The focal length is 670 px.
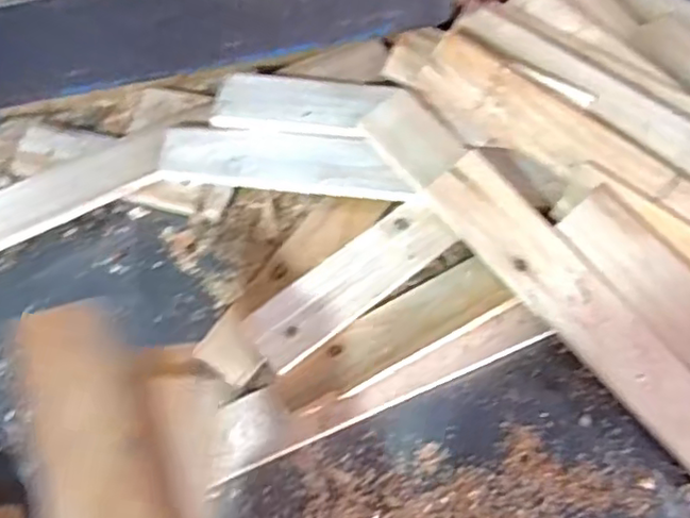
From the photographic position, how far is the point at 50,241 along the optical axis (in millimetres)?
777

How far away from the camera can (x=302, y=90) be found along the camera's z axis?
764 mm

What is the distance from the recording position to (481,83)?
728 mm

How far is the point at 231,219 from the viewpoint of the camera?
2.550 ft

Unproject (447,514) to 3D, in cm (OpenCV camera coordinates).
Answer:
(9.9, 24.4, 61.9)

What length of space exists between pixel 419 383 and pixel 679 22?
526mm

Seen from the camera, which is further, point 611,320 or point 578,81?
point 578,81

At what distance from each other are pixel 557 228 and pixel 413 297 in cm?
16.1

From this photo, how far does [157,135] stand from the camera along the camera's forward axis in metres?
0.789

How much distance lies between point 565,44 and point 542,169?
160mm

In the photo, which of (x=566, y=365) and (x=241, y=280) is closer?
(x=566, y=365)

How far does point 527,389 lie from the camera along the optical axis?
25.86 inches

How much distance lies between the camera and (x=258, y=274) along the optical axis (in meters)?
0.740

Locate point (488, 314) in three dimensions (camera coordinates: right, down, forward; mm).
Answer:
(151, 59, 682)

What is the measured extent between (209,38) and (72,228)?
27.8 cm

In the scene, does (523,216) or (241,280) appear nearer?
(523,216)

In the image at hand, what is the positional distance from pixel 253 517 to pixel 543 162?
467mm

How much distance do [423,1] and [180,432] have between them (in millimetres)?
444

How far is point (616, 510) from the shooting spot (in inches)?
23.59

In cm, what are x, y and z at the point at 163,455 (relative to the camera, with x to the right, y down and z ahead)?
(-12.8, 14.2, 48.1)

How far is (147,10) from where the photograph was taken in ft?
2.022
